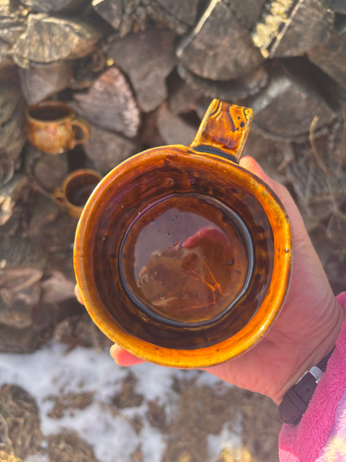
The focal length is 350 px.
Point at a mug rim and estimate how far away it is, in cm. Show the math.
Position in the image: (223, 346)
Endpoints: (77, 274), (291, 266)
Apparent span = √((291 - 77)² + (274 - 266)²) = 214 px
Physical span ≈ 9.0 cm
Depth = focal length · physical span / apparent span = 350 · 9.0 / 214 = 14.7 cm
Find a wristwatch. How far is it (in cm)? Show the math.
Position in the image: (302, 393)
Endpoints: (282, 421), (333, 348)
Apparent span = √((333 - 282)² + (421 - 348)²) = 89 px
Physical span ≈ 4.6 cm
Depth = focal length · physical span / apparent span = 350 · 4.6 / 89 = 18.1 cm
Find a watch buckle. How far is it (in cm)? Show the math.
Position in the image: (314, 373)
Endpoints: (295, 383), (323, 371)
Apparent span = √((323 - 295)² + (383 - 371)²) = 30 px
Physical span ≈ 1.5 cm
Depth = focal length · physical span / apparent span = 350 · 1.5 / 30 = 17.5 cm
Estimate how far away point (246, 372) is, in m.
0.209
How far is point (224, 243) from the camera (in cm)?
20.2
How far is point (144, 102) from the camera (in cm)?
25.1
